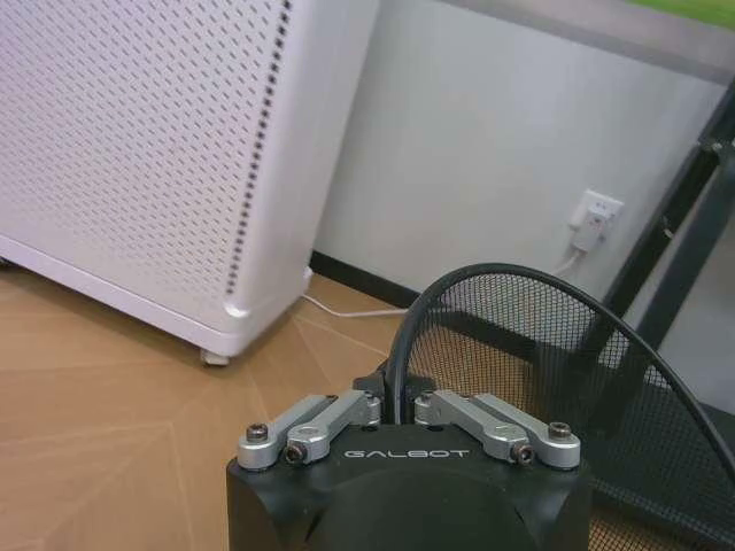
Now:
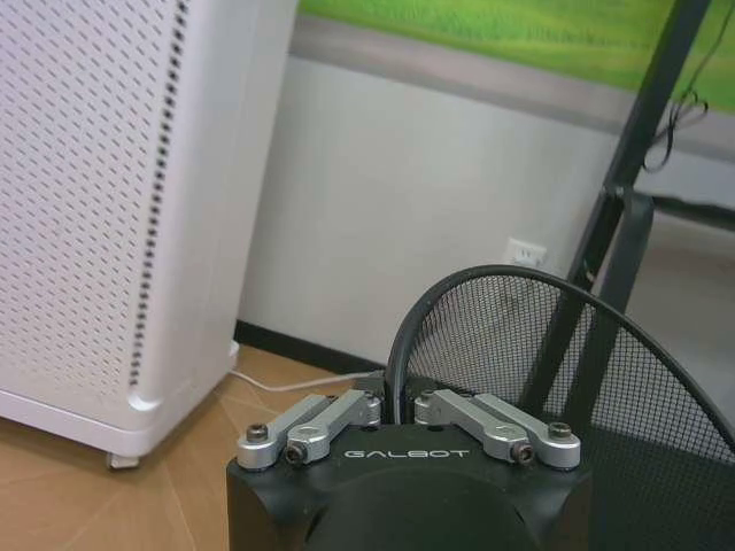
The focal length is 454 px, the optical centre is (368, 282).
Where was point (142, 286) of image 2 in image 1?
[244, 205]
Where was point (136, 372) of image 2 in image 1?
[232, 282]
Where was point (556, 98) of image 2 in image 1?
[662, 40]
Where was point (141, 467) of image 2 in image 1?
[230, 366]
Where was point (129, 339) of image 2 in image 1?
[229, 252]
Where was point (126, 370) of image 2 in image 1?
[225, 279]
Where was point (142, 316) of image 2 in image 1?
[242, 232]
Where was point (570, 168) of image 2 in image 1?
[664, 119]
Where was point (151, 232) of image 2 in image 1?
[255, 156]
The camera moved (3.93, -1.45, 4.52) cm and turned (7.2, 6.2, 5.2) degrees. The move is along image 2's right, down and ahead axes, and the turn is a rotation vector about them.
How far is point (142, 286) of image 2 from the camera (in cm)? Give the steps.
Same point in image 1: (244, 205)
Lens distortion: small
With the camera's turn undone = (244, 205) rotated by (-7.2, -6.2, -5.2) degrees = (187, 275)
Shift in x = 187 − 142 = 45 px
Pixels from centre = 187 − 368 = -181 px
Depth = (focal length × move right − pixels from centre × move ahead) / shift = (454 × 3.93 − (-181) × 4.52) / 45 = (1784.22 − (-818.12)) / 45 = 2602.34 / 45 = 57.8 cm
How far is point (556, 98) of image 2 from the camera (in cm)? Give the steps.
Same point in image 1: (662, 40)
Lens distortion: small
With the camera's turn undone = (662, 40) rotated by (-7.2, -6.2, -5.2) degrees = (565, 100)
Shift in x = 565 − 556 = 9 px, too small to triangulate
Depth by eye ≈ 91.3 cm
